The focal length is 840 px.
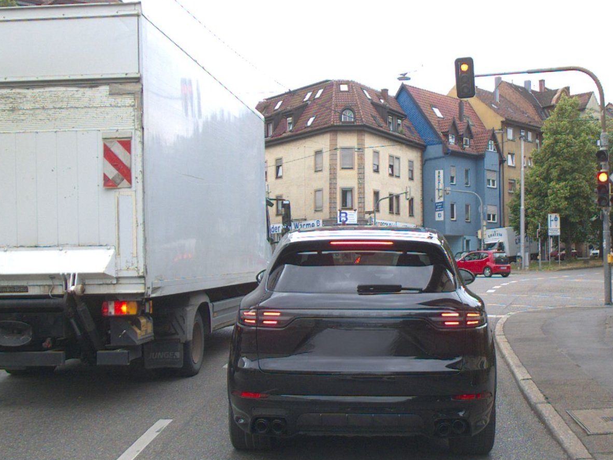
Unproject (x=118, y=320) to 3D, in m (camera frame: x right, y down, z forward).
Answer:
(-1.68, 0.77, 7.54)

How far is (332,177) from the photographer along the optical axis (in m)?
69.1

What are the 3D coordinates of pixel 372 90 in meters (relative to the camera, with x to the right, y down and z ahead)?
(6.12, -12.29, 77.08)

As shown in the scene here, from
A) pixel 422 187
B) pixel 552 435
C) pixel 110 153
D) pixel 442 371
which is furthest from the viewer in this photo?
pixel 422 187

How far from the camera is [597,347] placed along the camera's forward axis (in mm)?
10957

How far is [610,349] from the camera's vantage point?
10644 mm

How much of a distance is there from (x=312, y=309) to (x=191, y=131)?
3791 mm

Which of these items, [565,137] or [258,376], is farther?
[565,137]

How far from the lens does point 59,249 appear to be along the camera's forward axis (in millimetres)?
7353

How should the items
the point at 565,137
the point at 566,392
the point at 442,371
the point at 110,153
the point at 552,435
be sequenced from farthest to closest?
the point at 565,137
the point at 566,392
the point at 110,153
the point at 552,435
the point at 442,371

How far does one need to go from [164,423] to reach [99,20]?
11.1 feet

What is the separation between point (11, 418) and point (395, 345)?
3781 mm

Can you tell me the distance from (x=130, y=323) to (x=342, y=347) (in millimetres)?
2775

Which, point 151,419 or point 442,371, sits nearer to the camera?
point 442,371

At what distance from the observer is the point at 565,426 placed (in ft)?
22.6

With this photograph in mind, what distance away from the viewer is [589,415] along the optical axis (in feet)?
23.0

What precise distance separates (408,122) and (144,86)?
7309 cm

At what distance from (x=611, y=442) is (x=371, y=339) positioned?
221 cm

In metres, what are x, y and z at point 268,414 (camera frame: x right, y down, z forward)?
(-0.25, 1.18, 5.63)

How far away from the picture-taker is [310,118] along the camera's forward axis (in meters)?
72.7

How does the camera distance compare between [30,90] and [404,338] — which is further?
[30,90]

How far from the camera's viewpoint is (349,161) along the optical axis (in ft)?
227

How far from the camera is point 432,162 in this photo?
7818cm
